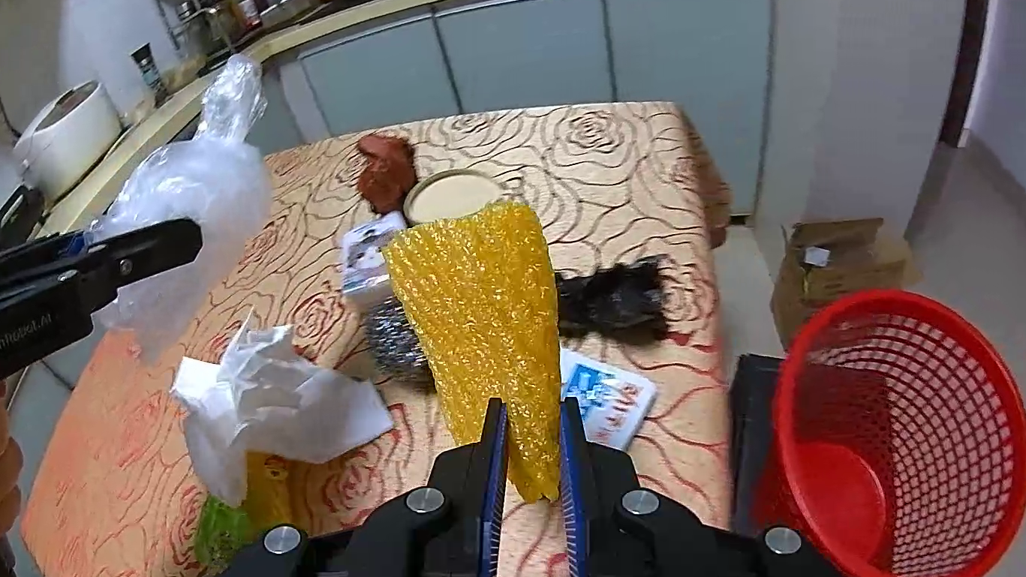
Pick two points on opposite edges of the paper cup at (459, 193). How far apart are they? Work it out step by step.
Actual size ≈ 5.5 cm
Edge pixels: (405, 204), (500, 185)
Size in pixels = √((500 − 405)² + (204 − 185)²) = 97 px
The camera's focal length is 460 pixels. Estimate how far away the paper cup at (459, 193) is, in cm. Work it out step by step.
Distance from the camera = focal length × actual size ÷ size in pixels = 460 × 5.5 ÷ 97 = 26.1 cm
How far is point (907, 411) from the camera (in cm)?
28.2
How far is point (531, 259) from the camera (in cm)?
12.2
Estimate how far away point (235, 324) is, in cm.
34.3
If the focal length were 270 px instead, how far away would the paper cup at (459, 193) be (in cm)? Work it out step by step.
Distance from the camera = focal length × actual size ÷ size in pixels = 270 × 5.5 ÷ 97 = 15.3 cm
